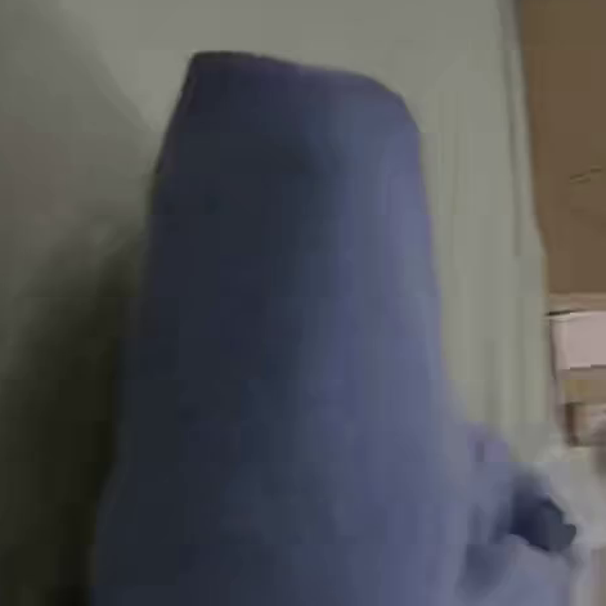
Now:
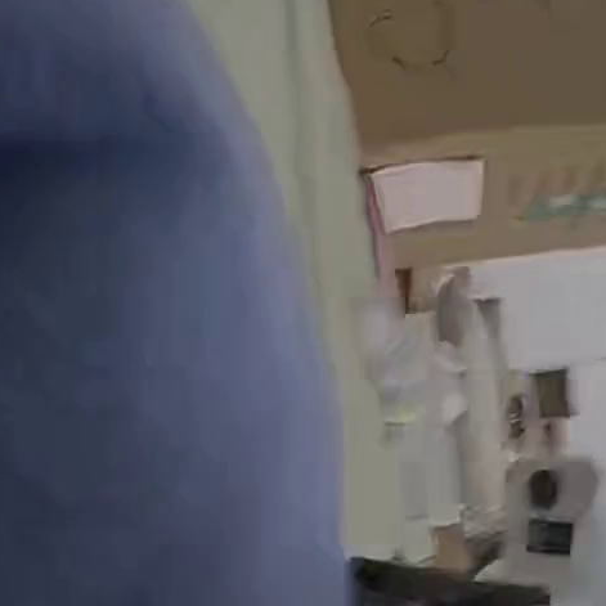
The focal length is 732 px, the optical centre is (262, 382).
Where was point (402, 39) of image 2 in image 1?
[592, 197]
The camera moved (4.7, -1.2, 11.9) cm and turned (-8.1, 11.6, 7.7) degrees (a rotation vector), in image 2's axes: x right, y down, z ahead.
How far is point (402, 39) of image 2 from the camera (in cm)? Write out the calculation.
Match in image 1: (592, 197)
Lens distortion: too large to triangulate
Estimated depth: about 85.6 cm
